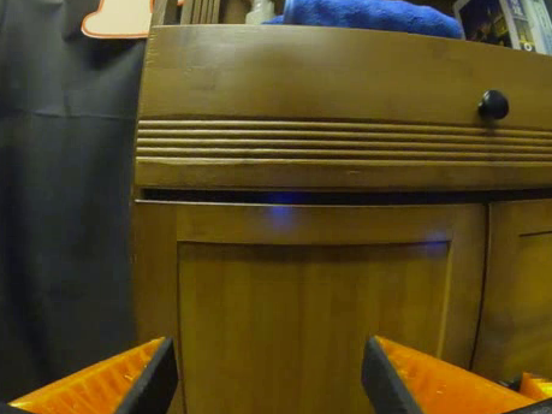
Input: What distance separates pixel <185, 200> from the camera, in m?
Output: About 0.261 meters
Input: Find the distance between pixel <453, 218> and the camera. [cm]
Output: About 27.0 centimeters
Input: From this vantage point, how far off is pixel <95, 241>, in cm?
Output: About 60.8 centimeters
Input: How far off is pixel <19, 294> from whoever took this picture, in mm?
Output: About 544 millimeters
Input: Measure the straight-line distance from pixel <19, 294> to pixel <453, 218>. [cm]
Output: About 65.8 centimeters
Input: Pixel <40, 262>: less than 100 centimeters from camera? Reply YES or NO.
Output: YES
